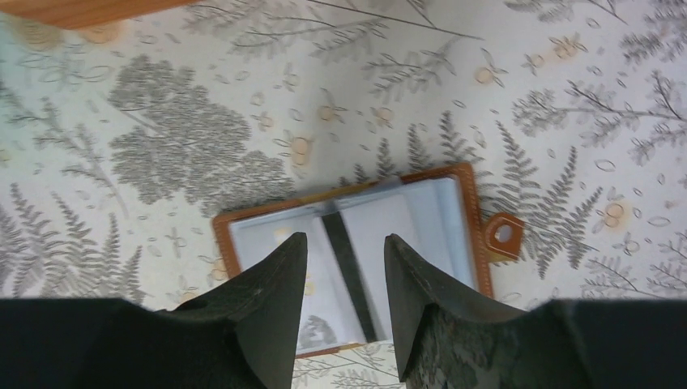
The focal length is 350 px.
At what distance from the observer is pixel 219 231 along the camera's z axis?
21.3cm

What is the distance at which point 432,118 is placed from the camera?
19.5 centimetres

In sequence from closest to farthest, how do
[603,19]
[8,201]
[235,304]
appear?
[235,304] → [603,19] → [8,201]

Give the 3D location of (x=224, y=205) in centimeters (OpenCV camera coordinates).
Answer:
(-7.7, 0.4, 22.0)

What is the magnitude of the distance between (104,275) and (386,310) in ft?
0.642

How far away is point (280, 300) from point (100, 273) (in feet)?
0.711

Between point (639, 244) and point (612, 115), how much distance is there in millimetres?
76

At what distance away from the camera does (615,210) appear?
0.637 ft

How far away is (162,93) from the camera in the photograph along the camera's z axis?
0.685ft

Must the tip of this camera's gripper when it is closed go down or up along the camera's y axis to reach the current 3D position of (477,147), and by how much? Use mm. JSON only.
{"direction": "up", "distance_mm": 47}

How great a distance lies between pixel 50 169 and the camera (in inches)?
8.99

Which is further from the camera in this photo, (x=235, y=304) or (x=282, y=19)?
(x=282, y=19)

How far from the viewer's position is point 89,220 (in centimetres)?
23.4

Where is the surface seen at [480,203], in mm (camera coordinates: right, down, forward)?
(77, 3, 202)

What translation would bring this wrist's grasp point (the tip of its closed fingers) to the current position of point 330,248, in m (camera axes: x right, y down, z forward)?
(-0.008, 0.010, 0.052)

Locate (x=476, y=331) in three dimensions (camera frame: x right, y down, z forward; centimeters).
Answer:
(1.6, 1.7, 4.4)

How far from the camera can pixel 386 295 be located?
0.203m

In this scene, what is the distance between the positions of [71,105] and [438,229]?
0.236 m

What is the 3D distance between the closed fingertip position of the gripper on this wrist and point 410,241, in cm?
5.7

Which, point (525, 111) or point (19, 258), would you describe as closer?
point (525, 111)

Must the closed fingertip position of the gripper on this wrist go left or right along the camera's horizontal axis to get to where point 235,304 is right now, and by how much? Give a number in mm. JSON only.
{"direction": "left", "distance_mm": 23}

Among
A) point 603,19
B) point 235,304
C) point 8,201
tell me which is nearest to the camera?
point 235,304

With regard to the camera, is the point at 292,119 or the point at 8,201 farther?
the point at 8,201

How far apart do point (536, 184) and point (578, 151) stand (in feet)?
0.090

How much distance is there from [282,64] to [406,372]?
0.168 m

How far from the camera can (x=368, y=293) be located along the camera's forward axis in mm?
205

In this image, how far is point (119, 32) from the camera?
0.203 metres
